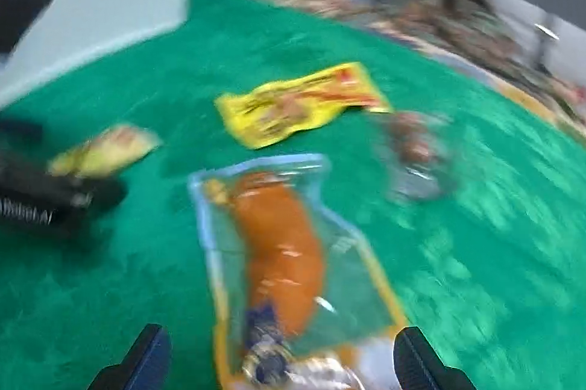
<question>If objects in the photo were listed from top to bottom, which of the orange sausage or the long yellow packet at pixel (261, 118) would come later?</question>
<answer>The orange sausage</answer>
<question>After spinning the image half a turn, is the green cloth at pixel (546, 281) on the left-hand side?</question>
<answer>Yes</answer>
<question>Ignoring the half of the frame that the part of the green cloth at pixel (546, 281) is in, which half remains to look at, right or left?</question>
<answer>Left</answer>
